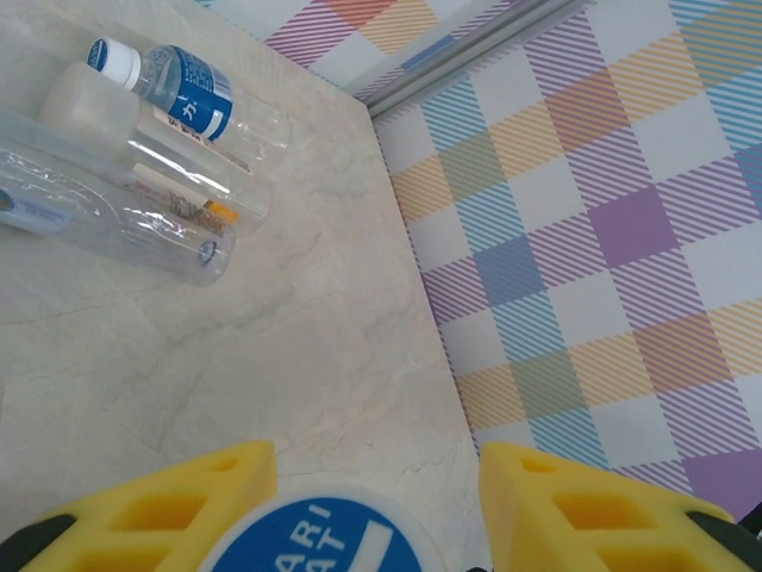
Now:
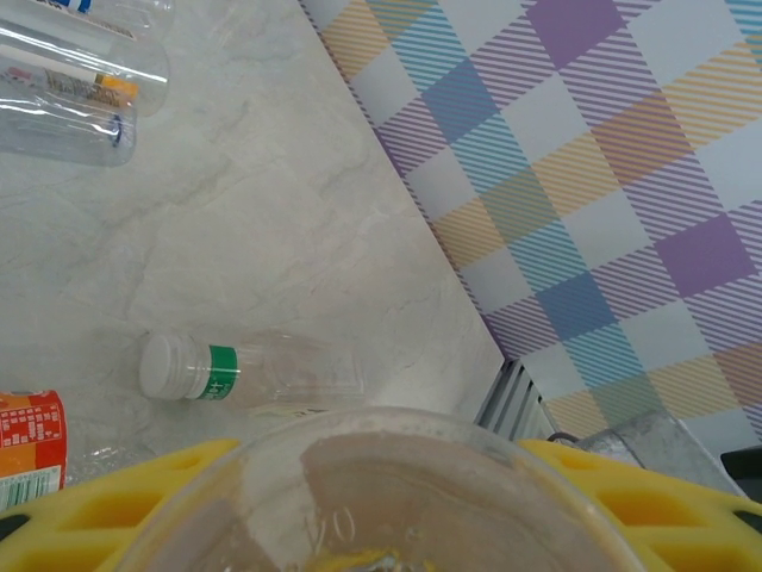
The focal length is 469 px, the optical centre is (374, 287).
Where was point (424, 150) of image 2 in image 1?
[464, 306]
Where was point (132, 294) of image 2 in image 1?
[172, 422]
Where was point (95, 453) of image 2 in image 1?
out of view
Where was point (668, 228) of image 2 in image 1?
[699, 447]
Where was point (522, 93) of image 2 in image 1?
[571, 279]
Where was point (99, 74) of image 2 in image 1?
[210, 200]
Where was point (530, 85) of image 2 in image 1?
[580, 274]
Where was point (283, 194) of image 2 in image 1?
[333, 331]
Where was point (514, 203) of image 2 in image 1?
[544, 380]
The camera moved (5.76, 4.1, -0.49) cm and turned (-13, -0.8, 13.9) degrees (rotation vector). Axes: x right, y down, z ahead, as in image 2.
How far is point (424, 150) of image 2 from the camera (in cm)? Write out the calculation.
In image 1: (464, 306)
Lens distortion: small
Corrected for the turn = (464, 306) rotated by (13, 0.8, -13.9) degrees = (462, 176)
Disparity in x = 462 - 424 = 38 px
Pixels from centre = 462 - 374 = 88 px
Depth = (focal length * move right - pixels from centre * move ahead) / disparity = (469 * 5.76 - 88 * (-0.49)) / 38 = (2701.44 - (-43.12)) / 38 = 2744.56 / 38 = 72.2 cm
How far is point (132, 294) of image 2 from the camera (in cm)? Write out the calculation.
In image 1: (172, 422)
Lens distortion: small
Corrected for the turn = (172, 422) rotated by (13, 0.8, -13.9) degrees = (213, 353)
Disparity in x = 213 - 132 = 81 px
Pixels from centre = 213 - 374 = -161 px
Depth = (focal length * move right - pixels from centre * move ahead) / disparity = (469 * 5.76 - (-161) * (-0.49)) / 81 = (2701.44 - 78.89) / 81 = 2622.55 / 81 = 32.4 cm
